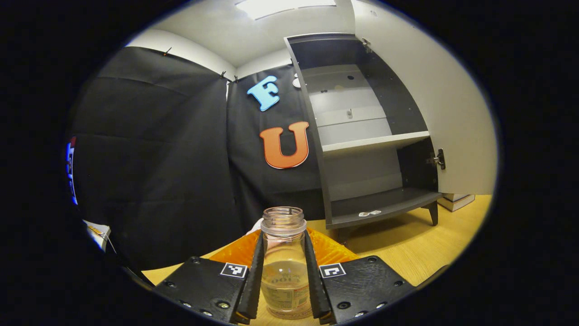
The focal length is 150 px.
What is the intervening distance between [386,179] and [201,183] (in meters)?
0.905

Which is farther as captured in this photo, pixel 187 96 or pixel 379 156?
pixel 187 96

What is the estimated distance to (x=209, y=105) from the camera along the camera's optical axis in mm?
818

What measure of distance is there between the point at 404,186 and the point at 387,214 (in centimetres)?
30.3

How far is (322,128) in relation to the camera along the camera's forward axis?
23.40 inches

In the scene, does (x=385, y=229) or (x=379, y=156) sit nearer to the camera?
(x=385, y=229)

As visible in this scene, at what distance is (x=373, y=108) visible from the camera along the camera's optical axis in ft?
1.767

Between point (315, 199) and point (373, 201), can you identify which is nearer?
point (373, 201)

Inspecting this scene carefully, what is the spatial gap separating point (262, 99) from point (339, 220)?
96.6 centimetres

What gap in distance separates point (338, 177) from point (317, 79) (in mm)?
569

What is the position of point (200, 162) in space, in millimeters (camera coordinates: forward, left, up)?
(718, 500, 7)

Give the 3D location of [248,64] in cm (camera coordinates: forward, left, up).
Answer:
(159.5, 58.4, 164.3)

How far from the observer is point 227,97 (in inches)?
38.69

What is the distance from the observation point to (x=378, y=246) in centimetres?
30.6

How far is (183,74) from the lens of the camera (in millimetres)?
601

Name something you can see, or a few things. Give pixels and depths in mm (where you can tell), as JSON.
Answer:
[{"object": "door", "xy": [434, 113]}, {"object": "cabinet", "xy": [362, 136], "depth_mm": 546}, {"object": "wooden table", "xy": [407, 244]}, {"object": "clear bottle", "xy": [284, 253]}]

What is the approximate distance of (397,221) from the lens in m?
0.403

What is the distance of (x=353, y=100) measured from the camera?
57.0cm
